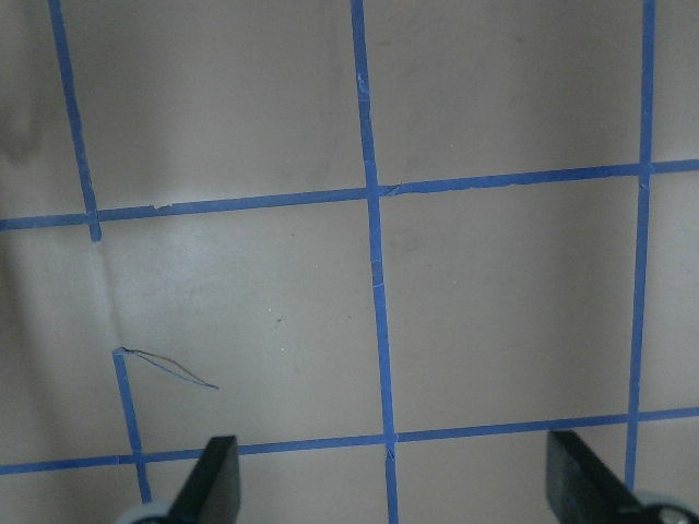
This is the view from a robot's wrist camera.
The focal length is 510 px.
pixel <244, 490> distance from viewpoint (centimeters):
51.0
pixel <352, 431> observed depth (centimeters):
49.7
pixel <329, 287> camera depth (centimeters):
46.5
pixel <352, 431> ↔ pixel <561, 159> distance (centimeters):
31.8
